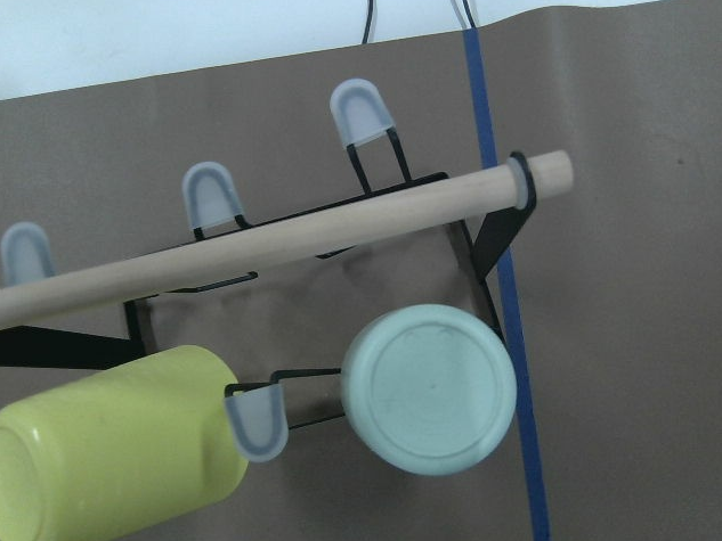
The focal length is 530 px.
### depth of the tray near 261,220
Can't see any tray.

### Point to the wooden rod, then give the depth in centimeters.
282,240, 17.0 centimeters

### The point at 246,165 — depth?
37.3 centimeters.

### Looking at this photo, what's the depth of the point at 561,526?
31.2 centimeters.

